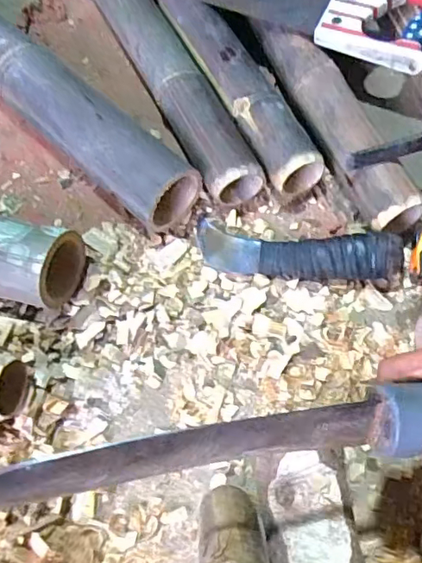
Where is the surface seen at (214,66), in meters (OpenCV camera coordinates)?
(0.005, -0.235, 0.584)

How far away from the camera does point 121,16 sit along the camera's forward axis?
629mm

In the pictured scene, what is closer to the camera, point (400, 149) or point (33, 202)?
point (400, 149)

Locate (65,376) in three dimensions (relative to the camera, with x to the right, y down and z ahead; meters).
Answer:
(-0.133, 0.087, 0.519)

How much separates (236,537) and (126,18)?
0.550 meters

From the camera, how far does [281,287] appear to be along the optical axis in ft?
1.740

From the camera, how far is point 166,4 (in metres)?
0.628

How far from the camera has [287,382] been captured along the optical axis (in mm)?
500

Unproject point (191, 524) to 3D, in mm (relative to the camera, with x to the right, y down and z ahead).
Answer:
(-15, 204, 469)

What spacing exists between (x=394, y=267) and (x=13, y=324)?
359 millimetres

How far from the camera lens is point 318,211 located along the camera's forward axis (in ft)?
1.824

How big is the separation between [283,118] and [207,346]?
0.241m

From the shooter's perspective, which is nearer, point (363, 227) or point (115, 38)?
point (363, 227)

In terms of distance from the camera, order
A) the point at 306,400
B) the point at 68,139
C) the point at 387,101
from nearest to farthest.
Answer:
1. the point at 306,400
2. the point at 68,139
3. the point at 387,101

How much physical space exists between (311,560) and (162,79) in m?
0.477

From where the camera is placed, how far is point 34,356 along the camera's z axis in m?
0.519

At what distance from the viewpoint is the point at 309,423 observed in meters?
0.299

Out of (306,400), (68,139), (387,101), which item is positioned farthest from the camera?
(387,101)

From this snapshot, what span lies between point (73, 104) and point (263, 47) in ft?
0.727

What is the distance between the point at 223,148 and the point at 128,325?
19.8cm

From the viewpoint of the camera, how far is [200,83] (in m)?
0.577

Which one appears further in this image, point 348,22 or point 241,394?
point 348,22

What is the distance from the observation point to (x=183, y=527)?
46.9 centimetres
